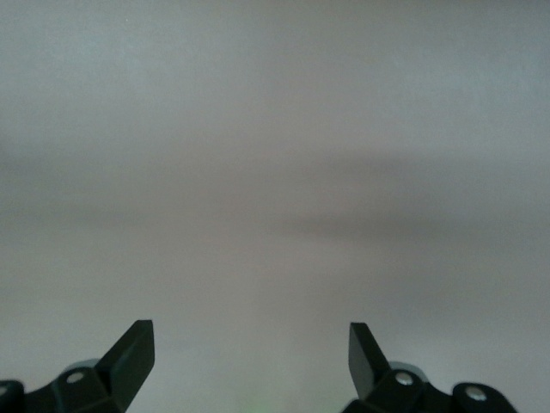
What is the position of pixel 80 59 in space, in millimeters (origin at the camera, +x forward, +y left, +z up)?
(455, 272, 205)

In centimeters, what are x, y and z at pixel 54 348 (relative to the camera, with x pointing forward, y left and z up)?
(60.3, 40.8, -25.8)

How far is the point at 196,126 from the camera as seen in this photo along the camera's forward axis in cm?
48.7

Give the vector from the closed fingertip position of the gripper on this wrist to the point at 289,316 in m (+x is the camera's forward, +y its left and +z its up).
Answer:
(0.429, -0.032, -0.133)

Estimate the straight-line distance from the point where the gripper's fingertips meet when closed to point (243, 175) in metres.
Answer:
0.367

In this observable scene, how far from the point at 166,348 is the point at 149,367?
52.3 centimetres

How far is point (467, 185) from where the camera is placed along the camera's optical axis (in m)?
0.526

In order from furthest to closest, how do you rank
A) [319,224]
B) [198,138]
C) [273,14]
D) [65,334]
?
[65,334]
[319,224]
[198,138]
[273,14]

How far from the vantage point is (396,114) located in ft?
1.602

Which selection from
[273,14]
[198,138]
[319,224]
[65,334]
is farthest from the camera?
[65,334]

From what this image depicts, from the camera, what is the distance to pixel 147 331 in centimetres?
14.2

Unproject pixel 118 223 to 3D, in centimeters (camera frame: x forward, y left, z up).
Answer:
(53.0, 25.5, -2.5)

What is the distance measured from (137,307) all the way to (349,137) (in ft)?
1.501

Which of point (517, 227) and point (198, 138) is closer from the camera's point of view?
point (198, 138)

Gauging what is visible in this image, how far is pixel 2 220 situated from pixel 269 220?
1.394 feet

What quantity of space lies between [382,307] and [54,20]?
665mm

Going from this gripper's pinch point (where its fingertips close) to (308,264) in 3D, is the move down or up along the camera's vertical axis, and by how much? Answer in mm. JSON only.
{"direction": "down", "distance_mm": 36}

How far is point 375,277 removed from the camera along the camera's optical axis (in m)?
0.573

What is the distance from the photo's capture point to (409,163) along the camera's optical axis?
512 millimetres

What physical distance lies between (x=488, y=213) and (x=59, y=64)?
27.03 inches

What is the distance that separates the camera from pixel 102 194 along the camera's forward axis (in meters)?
0.515

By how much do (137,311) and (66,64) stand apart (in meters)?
0.403

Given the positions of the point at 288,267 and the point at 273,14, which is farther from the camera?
the point at 288,267

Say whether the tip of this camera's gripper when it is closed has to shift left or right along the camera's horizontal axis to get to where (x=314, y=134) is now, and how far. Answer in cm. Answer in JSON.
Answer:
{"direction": "right", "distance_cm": 6.6}

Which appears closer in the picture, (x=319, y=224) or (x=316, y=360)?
(x=319, y=224)

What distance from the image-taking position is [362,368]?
129 mm

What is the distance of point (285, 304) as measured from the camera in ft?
1.919
